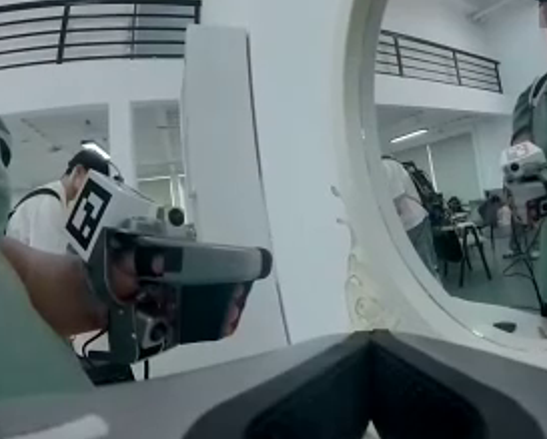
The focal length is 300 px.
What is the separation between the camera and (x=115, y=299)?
258mm

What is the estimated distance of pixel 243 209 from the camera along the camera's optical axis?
1175 millimetres

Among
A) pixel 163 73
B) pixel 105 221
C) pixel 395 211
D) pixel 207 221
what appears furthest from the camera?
pixel 163 73

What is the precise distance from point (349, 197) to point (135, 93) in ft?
10.527

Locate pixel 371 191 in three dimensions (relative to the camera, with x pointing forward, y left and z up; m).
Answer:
(0.465, -0.154, 0.044)

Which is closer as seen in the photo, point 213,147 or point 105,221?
point 105,221

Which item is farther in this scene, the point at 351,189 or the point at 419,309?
the point at 351,189

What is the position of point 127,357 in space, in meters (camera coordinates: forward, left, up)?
(0.257, 0.128, -0.117)

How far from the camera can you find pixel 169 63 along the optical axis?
3097mm

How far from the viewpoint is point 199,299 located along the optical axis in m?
0.266

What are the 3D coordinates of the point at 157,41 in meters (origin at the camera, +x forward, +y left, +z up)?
(3.166, 1.415, 1.926)

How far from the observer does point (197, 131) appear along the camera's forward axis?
44.40 inches

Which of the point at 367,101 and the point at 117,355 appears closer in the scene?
the point at 117,355

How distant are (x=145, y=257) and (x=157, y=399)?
0.616 ft

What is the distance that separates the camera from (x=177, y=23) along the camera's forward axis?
321.1 centimetres

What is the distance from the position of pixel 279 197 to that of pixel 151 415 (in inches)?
38.54

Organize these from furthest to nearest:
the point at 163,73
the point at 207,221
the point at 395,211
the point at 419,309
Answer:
the point at 163,73 > the point at 207,221 > the point at 395,211 > the point at 419,309

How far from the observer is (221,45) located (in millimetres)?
1147

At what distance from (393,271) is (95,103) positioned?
3.410m

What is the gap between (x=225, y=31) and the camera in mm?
1151

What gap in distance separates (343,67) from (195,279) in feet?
1.294

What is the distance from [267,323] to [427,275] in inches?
35.88

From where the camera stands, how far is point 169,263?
0.772ft
